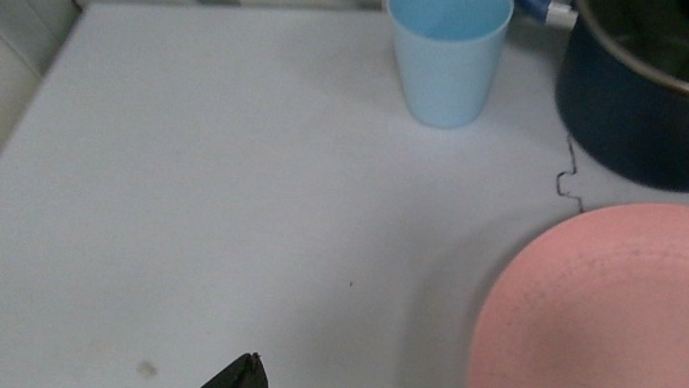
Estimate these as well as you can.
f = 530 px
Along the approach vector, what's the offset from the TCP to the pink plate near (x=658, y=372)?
Approx. 5.3 in.
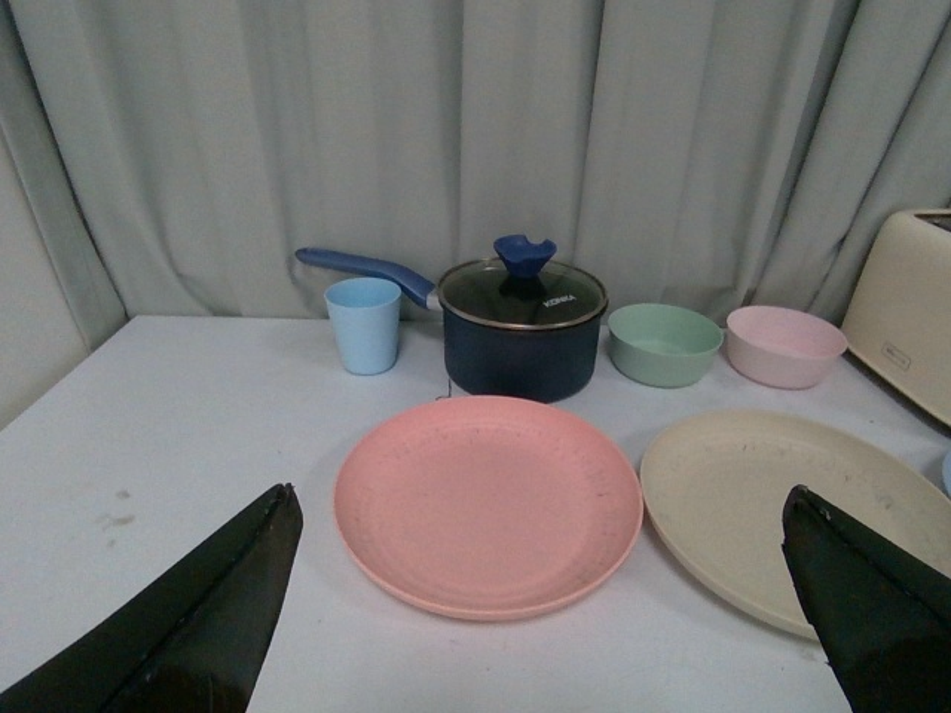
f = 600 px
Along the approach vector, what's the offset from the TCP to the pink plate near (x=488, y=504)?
Approx. 10.5 in.
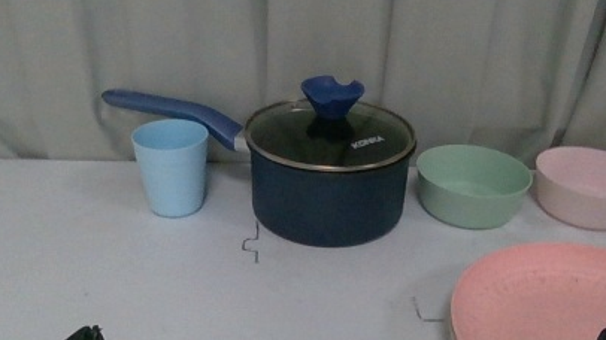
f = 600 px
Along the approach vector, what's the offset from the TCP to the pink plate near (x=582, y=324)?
Approx. 11.2 in.
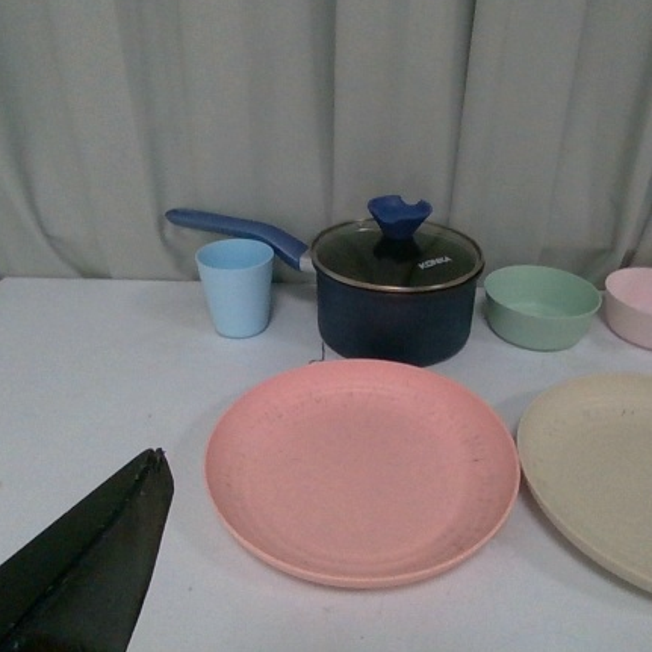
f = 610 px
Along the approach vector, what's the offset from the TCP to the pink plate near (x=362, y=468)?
Approx. 10.6 in.
